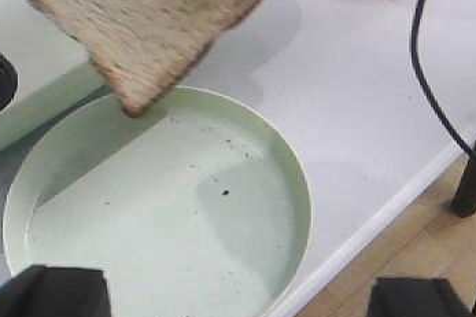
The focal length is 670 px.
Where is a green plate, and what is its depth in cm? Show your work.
Location: (181, 201)
Edge pixels: (53, 127), (272, 304)
Size in pixels = sqrt((272 - 53)**2 + (304 - 127)**2) = 282 px
True size ~ 17.9 cm
Depth = focal length * true size / size in pixels = 670 * 17.9 / 282 = 42.5 cm
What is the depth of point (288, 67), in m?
0.49
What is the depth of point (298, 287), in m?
0.40
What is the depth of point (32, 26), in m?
0.43
